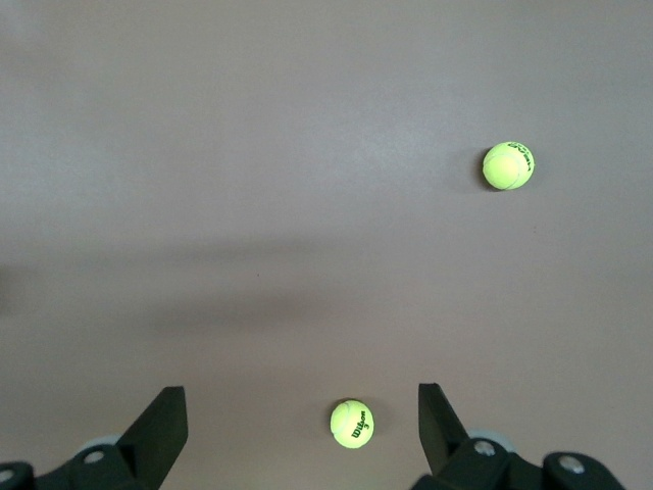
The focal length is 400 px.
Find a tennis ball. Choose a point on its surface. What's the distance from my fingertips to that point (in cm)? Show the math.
Where the fingertips would meet: pixel (303, 390), depth ≈ 16.4 cm
Tennis ball: pixel (352, 423), depth ≈ 59.3 cm
Forward = object depth - fingertip depth = 59.3 - 16.4 = 42.9 cm
Right of the fingertips ≈ 4.6 cm
Down from the fingertips ≈ 20.6 cm
Total distance = √(forward² + right² + down²) = √(42.9² + 4.6² + 20.6²) = 47.8 cm
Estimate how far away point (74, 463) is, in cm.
9.9
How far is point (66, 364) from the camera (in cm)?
64.0
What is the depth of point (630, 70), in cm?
56.3
